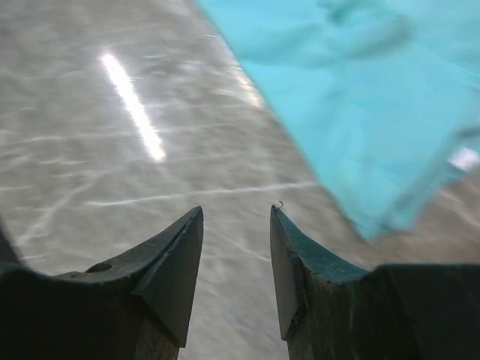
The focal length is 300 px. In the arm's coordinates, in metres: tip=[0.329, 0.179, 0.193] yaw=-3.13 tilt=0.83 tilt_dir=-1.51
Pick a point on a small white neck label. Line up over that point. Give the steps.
Small white neck label: at (466, 159)
Where the gripper would land: (251, 187)
Error right in the picture ~ 0.227 m
Error up in the picture ~ 0.030 m
Picture right, in the arm's axes = (cos(yaw), sin(yaw)) = (cos(-3.13), sin(-3.13)) = (-1.000, -0.012)
Picture up, in the arm's axes = (-sin(yaw), cos(yaw)) = (0.012, -1.000)
Move = error right * picture right + error up * picture up = 0.227 * (-1.000, -0.012) + 0.030 * (0.012, -1.000) = (-0.227, -0.033) m
Target = tip + move = (0.329, 0.179) + (-0.227, -0.033) = (0.102, 0.146) m
Distance to move = sqrt((-0.227)**2 + (-0.033)**2) = 0.229 m
Already lined up (within 0.02 m)? 0.229 >= 0.02, so no
